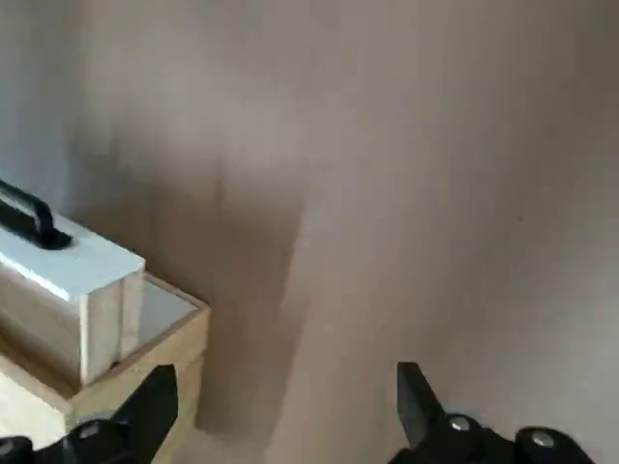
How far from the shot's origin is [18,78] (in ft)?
1.74

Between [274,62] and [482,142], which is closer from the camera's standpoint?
[482,142]

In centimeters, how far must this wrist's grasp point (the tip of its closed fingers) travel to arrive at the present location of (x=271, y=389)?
39.0

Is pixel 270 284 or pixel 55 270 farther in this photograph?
pixel 270 284

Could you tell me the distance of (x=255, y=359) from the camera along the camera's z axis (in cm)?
50.4

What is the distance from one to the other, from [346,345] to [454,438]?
35.4 centimetres

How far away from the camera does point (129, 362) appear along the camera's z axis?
0.40 m

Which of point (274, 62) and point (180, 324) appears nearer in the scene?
point (274, 62)

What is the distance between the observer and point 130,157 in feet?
1.59

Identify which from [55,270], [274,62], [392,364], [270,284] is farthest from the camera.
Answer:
[270,284]

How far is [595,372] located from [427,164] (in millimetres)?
237

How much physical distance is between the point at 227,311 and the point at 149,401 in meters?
0.39

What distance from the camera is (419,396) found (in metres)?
0.11

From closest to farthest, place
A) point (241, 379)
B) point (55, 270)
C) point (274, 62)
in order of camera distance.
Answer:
1. point (55, 270)
2. point (274, 62)
3. point (241, 379)

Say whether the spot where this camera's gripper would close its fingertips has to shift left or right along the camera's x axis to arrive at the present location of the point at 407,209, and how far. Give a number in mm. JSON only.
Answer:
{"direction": "right", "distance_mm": 100}

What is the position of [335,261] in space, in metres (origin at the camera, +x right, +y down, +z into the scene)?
(0.026, 0.030, 0.405)

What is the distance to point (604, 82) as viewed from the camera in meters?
0.27

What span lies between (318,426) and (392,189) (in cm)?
33.6

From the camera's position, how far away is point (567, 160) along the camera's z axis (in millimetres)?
290

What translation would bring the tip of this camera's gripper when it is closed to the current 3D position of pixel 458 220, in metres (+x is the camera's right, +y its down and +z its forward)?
(0.143, -0.066, 0.183)

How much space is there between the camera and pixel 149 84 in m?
0.44

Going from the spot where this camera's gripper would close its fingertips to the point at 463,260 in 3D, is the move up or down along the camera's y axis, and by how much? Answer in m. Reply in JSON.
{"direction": "up", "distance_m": 0.030}

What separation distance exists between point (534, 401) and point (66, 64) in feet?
2.20

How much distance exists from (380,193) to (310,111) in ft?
0.34

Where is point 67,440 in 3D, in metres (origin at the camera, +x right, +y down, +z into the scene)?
(-0.061, 0.052, 0.093)

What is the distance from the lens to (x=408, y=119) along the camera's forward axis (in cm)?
32.9

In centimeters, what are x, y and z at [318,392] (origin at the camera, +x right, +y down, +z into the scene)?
(1.0, 20.3, 47.5)
